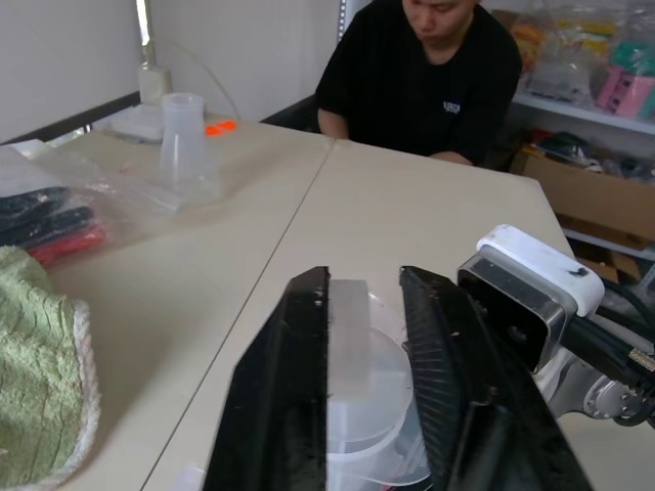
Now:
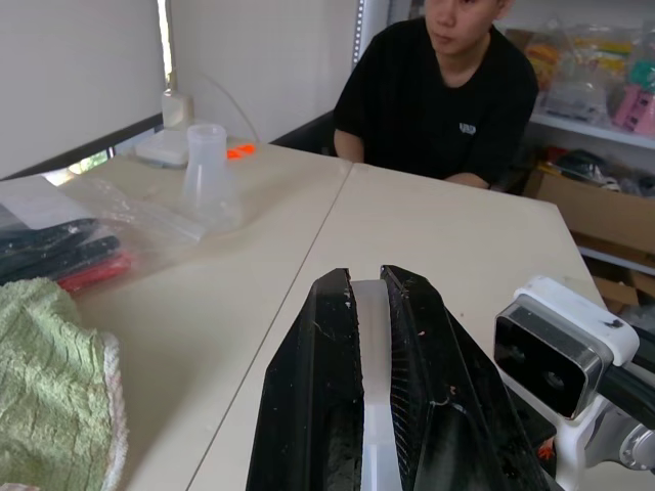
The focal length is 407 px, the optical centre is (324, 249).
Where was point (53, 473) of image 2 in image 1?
[23, 437]
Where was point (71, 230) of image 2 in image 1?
[40, 199]
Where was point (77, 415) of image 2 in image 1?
[46, 380]
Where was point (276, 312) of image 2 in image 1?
[255, 282]
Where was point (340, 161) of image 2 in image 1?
[322, 137]
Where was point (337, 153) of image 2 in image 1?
[320, 131]
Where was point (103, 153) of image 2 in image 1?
[80, 130]
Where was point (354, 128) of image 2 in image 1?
[338, 107]
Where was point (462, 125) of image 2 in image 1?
[446, 103]
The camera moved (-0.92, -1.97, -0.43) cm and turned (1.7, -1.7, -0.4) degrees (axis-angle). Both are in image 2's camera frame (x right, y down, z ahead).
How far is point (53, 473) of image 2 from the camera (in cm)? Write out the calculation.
Same point in image 1: (23, 437)
Lens distortion: small
With the camera's turn undone = (23, 437) rotated by (-1.7, 1.7, 0.4) degrees = (36, 446)
Disparity in y = 446 - 473 = -27 px
Pixels from centre = 446 - 249 = 197 px
Depth = (focal length × move down - pixels from centre × move ahead) / disparity = (407 × (-1.97) - 197 × (-0.43)) / (-27) = (-801.79 - (-84.71)) / (-27) = -717.08 / (-27) = 26.6 cm
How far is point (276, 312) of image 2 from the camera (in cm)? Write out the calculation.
Same point in image 1: (255, 282)
Lens distortion: small
With the camera's turn undone = (255, 282) rotated by (-1.7, 1.7, 0.4) degrees = (267, 294)
Disparity in y = 294 - 312 = -18 px
Pixels from centre = 294 - 249 = 45 px
Depth = (focal length × move down - pixels from centre × move ahead) / disparity = (407 × (-1.97) - 45 × (-0.43)) / (-18) = (-801.79 - (-19.35)) / (-18) = -782.44 / (-18) = 43.5 cm
